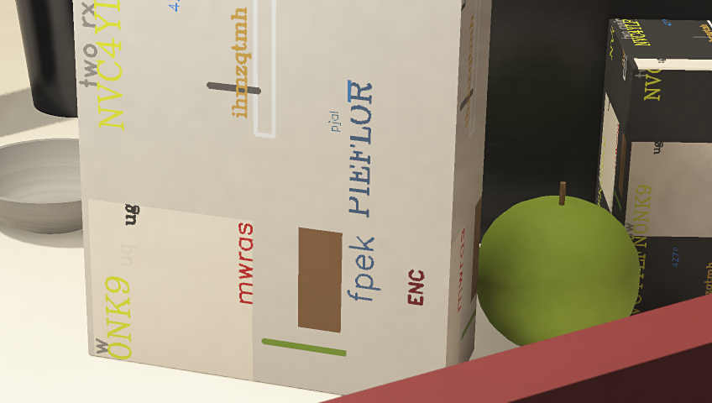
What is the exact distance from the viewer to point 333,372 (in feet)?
2.401

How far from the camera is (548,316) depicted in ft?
2.428

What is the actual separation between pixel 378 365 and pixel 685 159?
171 millimetres

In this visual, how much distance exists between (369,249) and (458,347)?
64 mm

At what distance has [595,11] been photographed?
83.5 centimetres

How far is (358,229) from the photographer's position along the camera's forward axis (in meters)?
0.704

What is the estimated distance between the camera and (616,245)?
2.452 feet

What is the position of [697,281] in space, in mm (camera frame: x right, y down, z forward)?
(157, 37, 801)

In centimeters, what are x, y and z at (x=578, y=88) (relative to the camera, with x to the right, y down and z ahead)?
(10.8, -5.5, 85.1)

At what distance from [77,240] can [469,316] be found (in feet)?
0.749

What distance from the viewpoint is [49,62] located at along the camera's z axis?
40.61 inches

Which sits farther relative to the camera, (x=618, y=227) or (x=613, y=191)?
(x=613, y=191)

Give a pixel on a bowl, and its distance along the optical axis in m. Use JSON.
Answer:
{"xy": [41, 182], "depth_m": 0.928}

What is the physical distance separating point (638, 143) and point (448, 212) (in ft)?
0.415

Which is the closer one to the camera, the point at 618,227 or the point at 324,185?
the point at 324,185

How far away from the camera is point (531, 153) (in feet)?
2.836

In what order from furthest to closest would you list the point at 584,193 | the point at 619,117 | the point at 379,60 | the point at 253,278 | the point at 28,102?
the point at 28,102, the point at 584,193, the point at 619,117, the point at 253,278, the point at 379,60

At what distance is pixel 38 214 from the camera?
0.858 m
